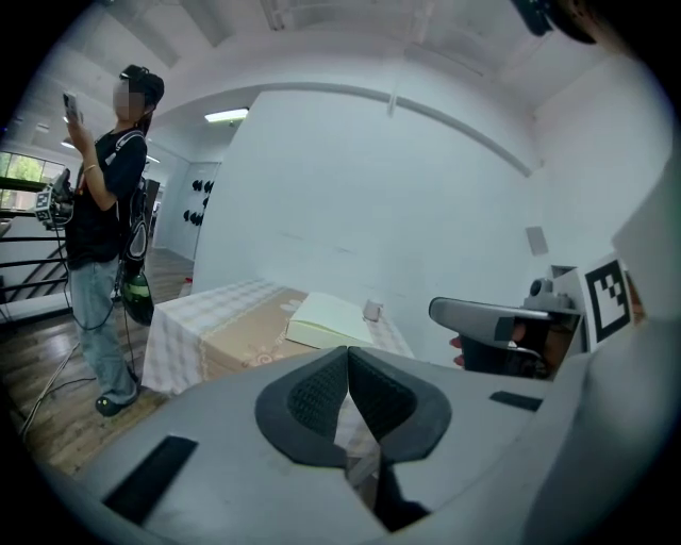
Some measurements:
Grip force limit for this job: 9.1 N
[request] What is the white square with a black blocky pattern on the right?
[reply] It is a printed square marker, like the ones cameras use for tracking.
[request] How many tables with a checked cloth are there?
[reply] One table
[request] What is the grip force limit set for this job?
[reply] 9.1 N
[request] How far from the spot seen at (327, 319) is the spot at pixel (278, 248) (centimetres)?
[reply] About 58.6 centimeters
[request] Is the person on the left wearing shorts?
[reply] No, the person on the left is wearing long jeans.
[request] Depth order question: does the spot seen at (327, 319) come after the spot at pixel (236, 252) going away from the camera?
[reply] No
